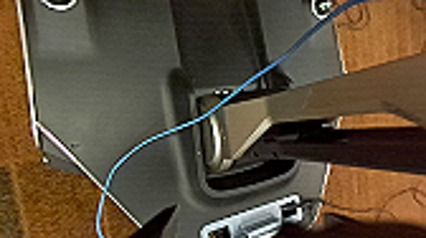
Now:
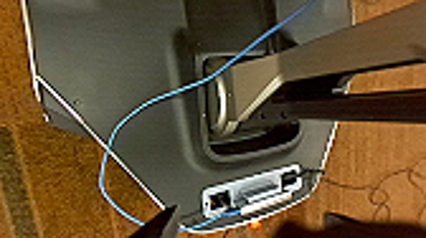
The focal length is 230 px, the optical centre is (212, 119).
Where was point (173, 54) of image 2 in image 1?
[168, 93]
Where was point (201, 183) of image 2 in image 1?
[200, 220]
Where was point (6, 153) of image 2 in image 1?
[3, 193]
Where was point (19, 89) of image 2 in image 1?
[18, 128]
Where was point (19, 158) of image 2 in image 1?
[16, 197]
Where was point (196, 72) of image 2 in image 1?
[191, 110]
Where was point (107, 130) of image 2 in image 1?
[105, 170]
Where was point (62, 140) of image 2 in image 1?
[59, 178]
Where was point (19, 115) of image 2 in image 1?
[18, 153]
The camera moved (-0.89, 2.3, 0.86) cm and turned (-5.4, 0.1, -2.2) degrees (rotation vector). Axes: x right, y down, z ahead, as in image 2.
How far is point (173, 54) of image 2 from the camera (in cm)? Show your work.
Match in image 1: (168, 93)
Lens distortion: small
With the camera's turn undone = (168, 93) rotated by (5.4, -0.1, 2.2) degrees = (168, 69)
Shift in y = 69 - 54 = 15 px
Pixels from centre = 69 - 119 = -50 px
Depth = (focal length * move down - pixels from centre * move ahead) / shift = (230 * 2.3 - (-50) * 0.86) / 15 = (529 - (-43)) / 15 = 572 / 15 = 38.1 cm
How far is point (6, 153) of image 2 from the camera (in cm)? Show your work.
Match in image 1: (3, 193)
Lens distortion: small
With the camera's turn undone = (3, 193) rotated by (5.4, -0.1, 2.2) degrees = (5, 162)
Shift in y = 162 - 153 = 9 px, too small to triangulate
Depth by eye: about 54.9 cm
